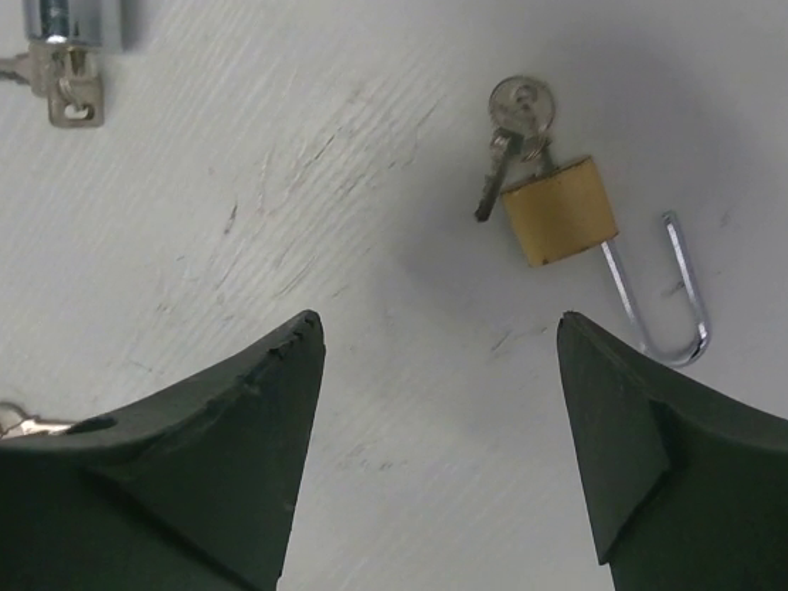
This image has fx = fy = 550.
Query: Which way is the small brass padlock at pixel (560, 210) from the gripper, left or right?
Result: right
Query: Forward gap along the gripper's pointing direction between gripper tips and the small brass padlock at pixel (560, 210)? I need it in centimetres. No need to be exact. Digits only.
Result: 4
